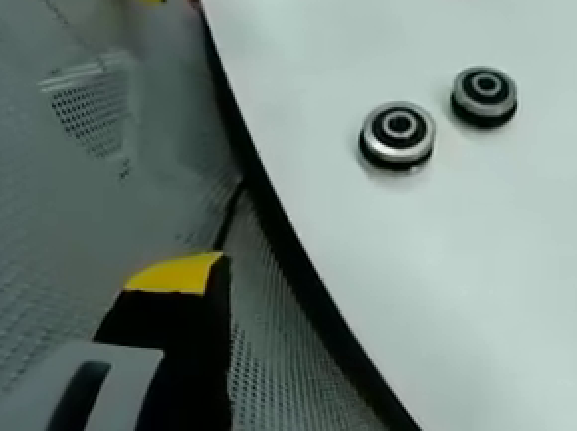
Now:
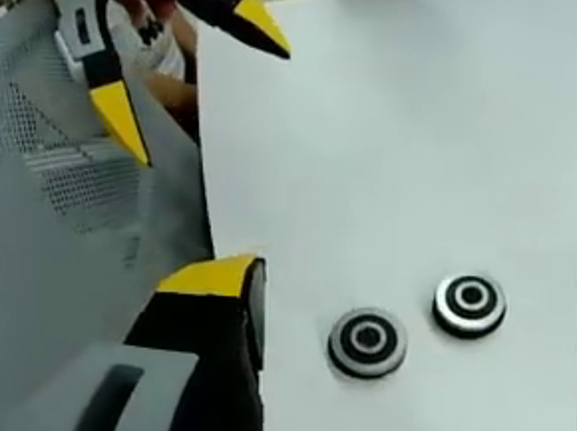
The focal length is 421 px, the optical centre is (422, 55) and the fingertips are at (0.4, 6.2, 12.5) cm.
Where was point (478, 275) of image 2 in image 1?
[490, 69]
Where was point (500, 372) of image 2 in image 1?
[519, 168]
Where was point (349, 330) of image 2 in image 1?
[380, 120]
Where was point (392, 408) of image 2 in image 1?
[425, 207]
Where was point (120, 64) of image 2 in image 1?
out of view
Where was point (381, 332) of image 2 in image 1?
[410, 119]
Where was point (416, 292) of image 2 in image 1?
[434, 91]
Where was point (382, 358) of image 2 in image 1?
[414, 143]
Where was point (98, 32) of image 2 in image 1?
out of view
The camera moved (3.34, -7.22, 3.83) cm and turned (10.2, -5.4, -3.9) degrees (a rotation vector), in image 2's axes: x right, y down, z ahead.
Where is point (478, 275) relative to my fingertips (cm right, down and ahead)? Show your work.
Match in image 1: (490, 69)
Lens distortion: too large to triangulate
Depth ≈ 23.1 cm
Right of the camera ≈ 3.4 cm
Down from the camera ≈ 13.4 cm
From the fingertips = (right, down, depth) - fingertips = (3.4, 13.4, 23.1) - (0.4, 6.2, 12.5) = (3.0, 7.2, 10.6) cm
Is that point where the fingertips would close? no
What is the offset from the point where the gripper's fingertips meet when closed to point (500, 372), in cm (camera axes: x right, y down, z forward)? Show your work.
Match in image 1: (519, 168)
Lens distortion: too large to triangulate
Depth ≈ 19.0 cm
Right of the camera ≈ 4.5 cm
Down from the camera ≈ 18.4 cm
From the fingertips = (right, down, depth) - fingertips = (4.5, 18.4, 19.0) - (0.4, 6.2, 12.5) = (4.1, 12.2, 6.5) cm
Is that point where the fingertips would close? no
